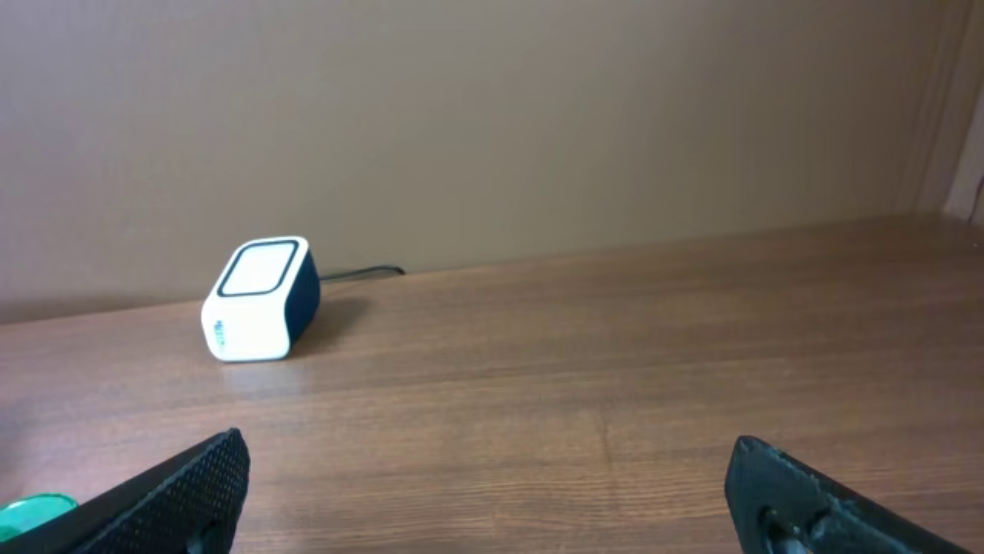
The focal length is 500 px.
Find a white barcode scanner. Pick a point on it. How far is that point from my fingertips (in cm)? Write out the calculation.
Where the fingertips would meet: pixel (486, 458), depth ≈ 9.5 cm
White barcode scanner: pixel (265, 299), depth ≈ 48.2 cm
Forward = object depth - fingertip depth = 48.2 - 9.5 = 38.7 cm
Right of the fingertips ≈ -21.5 cm
Down from the fingertips ≈ -1.1 cm
Distance = √(forward² + right² + down²) = √(38.7² + (-21.5)² + (-1.1)²) = 44.3 cm
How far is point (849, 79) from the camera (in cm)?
54.3
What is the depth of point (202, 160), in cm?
58.9
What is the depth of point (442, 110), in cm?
56.2
